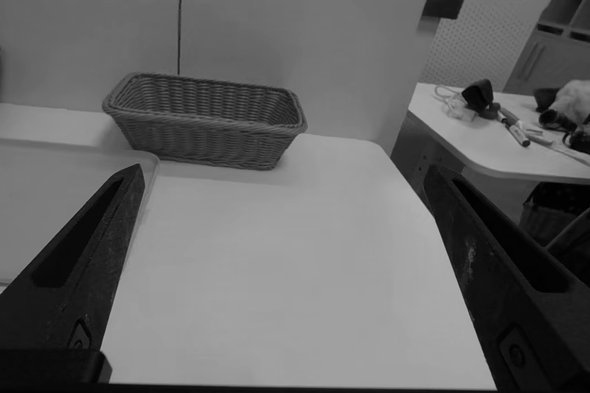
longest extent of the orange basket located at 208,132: 27.5 centimeters
